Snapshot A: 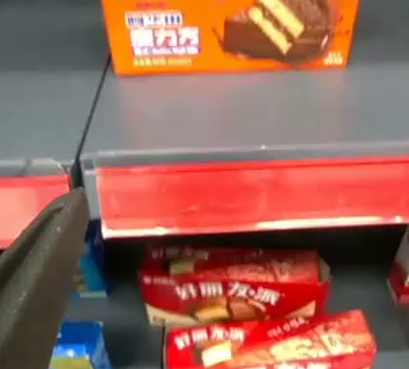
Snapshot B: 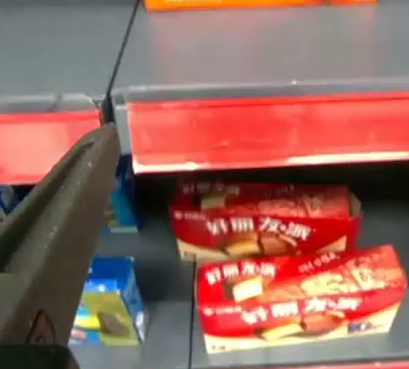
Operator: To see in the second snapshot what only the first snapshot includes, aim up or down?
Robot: Up.
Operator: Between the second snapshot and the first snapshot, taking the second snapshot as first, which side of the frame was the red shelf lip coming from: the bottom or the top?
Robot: The top.
